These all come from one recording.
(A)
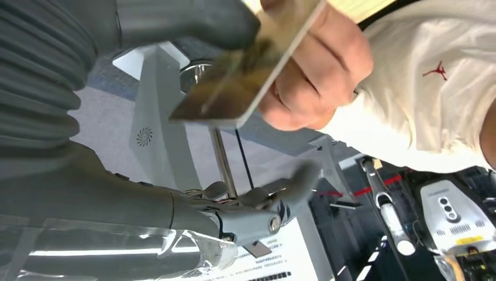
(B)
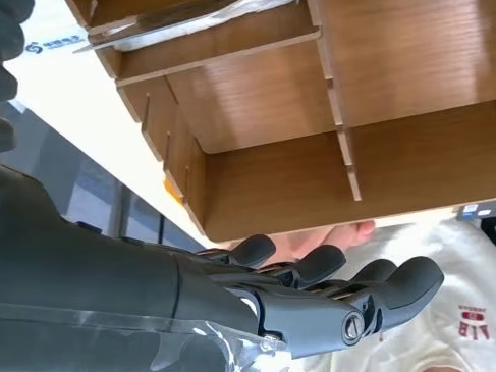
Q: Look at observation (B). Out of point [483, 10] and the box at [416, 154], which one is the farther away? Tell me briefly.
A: The box at [416, 154].
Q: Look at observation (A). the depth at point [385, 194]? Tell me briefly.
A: That's 158 cm.
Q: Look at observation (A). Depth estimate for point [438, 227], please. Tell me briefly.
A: It's 135 cm away.
